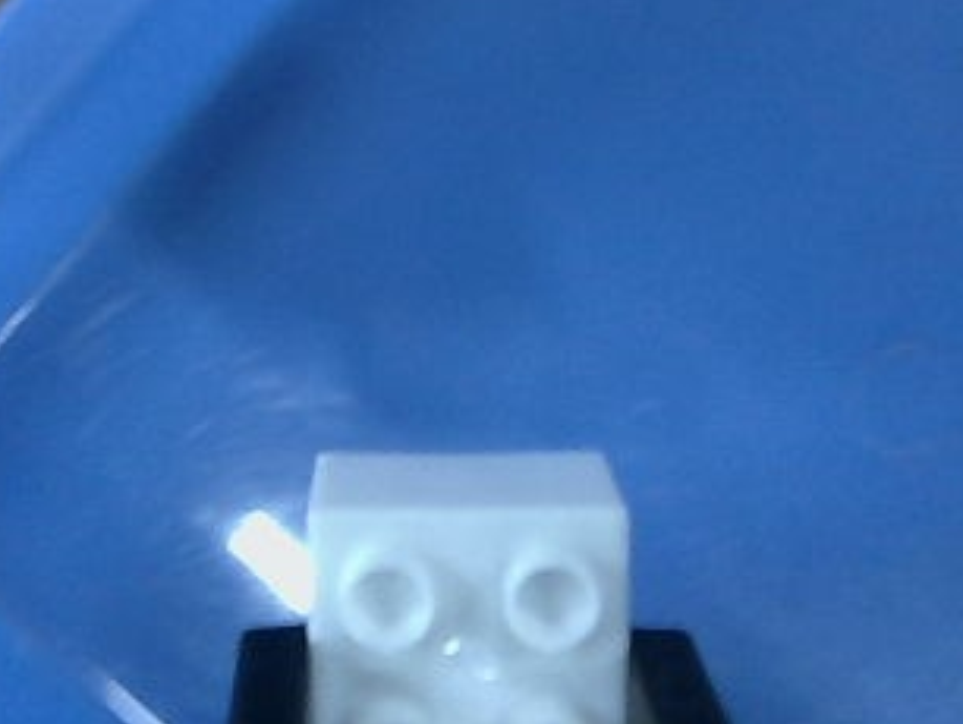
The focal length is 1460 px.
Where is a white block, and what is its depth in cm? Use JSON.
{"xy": [473, 574], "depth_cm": 14.6}
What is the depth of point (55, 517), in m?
0.208
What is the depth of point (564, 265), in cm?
20.5
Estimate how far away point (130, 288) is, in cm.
20.7
